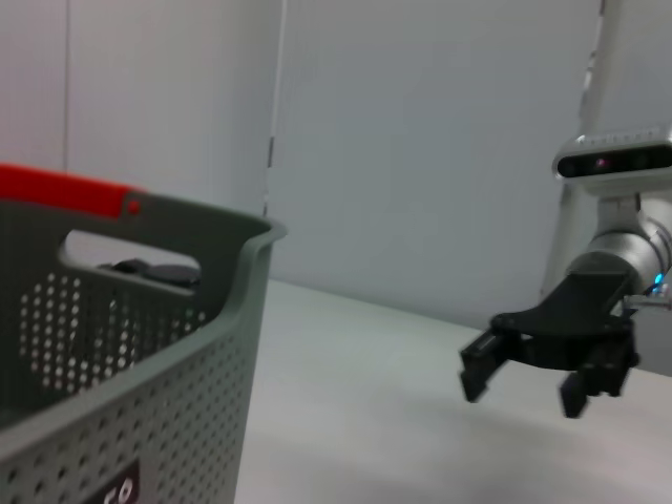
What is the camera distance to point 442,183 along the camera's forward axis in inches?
33.78

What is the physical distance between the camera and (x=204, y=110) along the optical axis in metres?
0.74

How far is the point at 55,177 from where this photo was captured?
445 mm

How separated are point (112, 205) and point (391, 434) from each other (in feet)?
0.96

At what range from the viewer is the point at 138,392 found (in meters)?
0.25

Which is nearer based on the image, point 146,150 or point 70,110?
point 70,110

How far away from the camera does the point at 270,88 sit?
2.881 ft

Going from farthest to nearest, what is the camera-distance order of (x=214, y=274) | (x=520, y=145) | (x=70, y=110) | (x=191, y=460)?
(x=520, y=145) → (x=70, y=110) → (x=214, y=274) → (x=191, y=460)

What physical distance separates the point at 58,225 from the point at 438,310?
566 millimetres

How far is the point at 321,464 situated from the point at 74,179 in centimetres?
27.4

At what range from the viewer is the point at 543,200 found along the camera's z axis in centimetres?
83.0

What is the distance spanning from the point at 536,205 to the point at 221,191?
1.330 ft

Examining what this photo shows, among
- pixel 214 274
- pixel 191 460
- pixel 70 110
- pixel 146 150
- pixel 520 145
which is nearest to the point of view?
pixel 191 460

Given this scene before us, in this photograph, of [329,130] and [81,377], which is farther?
[329,130]

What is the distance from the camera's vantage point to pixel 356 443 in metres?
0.52

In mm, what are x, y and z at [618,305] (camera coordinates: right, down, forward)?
(193, 33, 432)

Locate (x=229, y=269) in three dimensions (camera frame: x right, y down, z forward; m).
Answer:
(-0.063, 0.008, 0.403)

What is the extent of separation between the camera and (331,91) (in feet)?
2.87

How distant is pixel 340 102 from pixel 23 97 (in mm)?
459

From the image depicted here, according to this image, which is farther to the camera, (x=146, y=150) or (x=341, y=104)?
(x=341, y=104)

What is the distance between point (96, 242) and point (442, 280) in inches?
17.99

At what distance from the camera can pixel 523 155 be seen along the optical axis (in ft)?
2.71

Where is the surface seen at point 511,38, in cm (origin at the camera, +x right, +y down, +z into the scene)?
(22.7, -27.3, 80.6)
